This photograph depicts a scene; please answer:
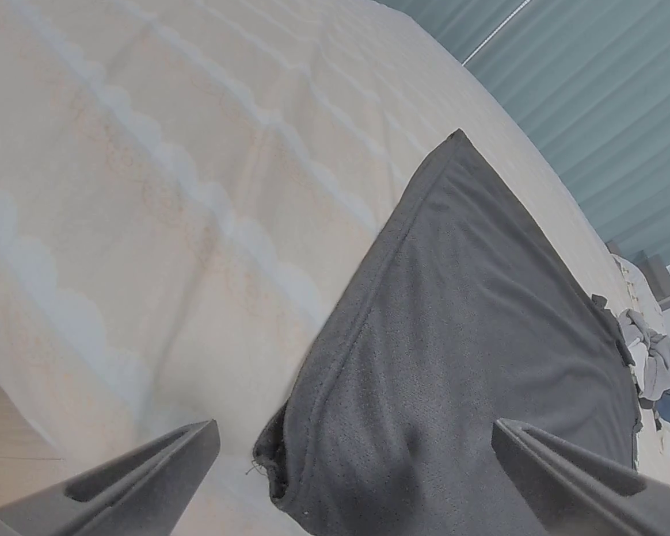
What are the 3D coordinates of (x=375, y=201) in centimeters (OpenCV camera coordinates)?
(2.7, -4.5, 19.6)

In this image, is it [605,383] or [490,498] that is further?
[605,383]

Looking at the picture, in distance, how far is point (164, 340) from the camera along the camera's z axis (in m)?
0.094

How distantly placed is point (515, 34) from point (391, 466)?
171.2cm

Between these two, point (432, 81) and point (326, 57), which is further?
point (432, 81)

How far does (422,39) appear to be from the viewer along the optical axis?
0.768 metres

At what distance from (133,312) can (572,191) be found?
1885 millimetres

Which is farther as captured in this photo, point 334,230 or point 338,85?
point 338,85

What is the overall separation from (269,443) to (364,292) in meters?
0.083

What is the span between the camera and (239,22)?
22.5 cm

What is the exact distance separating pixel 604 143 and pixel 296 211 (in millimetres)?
1766

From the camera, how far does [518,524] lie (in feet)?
0.400

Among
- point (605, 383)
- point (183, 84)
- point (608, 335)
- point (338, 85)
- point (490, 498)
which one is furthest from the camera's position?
point (608, 335)

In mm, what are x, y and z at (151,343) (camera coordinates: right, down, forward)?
(-63, 25, 92)

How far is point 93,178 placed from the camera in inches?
4.06

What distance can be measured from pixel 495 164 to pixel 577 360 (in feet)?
1.034

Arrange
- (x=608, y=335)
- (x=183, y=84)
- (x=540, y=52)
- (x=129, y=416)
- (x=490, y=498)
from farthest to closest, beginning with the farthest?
(x=540, y=52) → (x=608, y=335) → (x=183, y=84) → (x=490, y=498) → (x=129, y=416)

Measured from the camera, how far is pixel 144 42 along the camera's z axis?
0.502 ft

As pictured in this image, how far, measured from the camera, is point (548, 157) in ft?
4.252

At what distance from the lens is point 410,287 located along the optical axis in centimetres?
16.8

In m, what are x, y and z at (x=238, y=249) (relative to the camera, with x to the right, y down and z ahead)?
(-0.042, -0.008, 0.126)

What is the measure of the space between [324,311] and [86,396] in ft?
0.324

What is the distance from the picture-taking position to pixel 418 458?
11.6 centimetres
